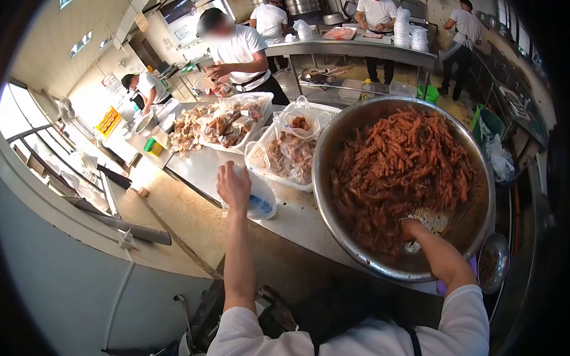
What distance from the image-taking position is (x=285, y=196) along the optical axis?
798mm

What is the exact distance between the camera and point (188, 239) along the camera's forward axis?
1.827 metres

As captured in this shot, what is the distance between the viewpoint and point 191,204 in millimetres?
2033

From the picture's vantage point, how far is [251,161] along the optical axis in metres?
0.756

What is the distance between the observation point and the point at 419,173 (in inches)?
20.13

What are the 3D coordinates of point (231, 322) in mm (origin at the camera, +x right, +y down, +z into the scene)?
(-94, 268, 256)

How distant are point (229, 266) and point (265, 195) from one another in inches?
10.76

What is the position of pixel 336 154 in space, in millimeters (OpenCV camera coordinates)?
(189, -86, 666)

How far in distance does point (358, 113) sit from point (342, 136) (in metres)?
0.121

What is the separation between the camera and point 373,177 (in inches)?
23.14

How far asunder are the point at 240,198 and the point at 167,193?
7.939 ft

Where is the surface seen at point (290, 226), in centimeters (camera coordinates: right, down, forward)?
(2.4, 19.3, 72.3)

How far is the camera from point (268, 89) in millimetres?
1274

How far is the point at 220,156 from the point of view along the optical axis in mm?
1087

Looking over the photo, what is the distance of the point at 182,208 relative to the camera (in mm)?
2064

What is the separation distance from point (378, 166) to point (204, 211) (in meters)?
1.870
